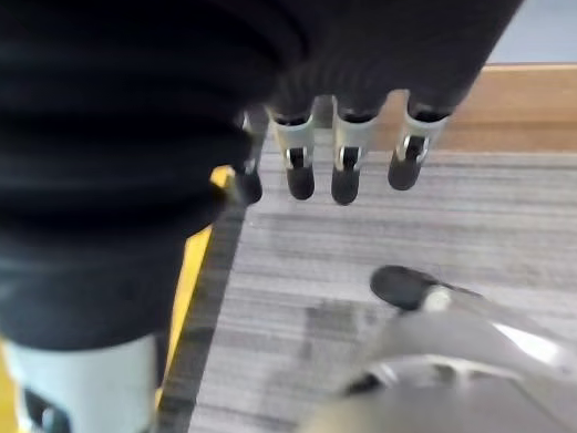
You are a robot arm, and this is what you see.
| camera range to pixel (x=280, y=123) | 114mm |
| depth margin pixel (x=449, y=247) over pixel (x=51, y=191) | 528mm |
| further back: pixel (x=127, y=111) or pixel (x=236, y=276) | Pixel (x=236, y=276) |
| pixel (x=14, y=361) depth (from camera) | 60mm |
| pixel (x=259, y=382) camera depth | 564mm |
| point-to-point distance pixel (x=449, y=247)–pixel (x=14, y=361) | 608mm |
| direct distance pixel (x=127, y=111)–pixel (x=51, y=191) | 16mm |
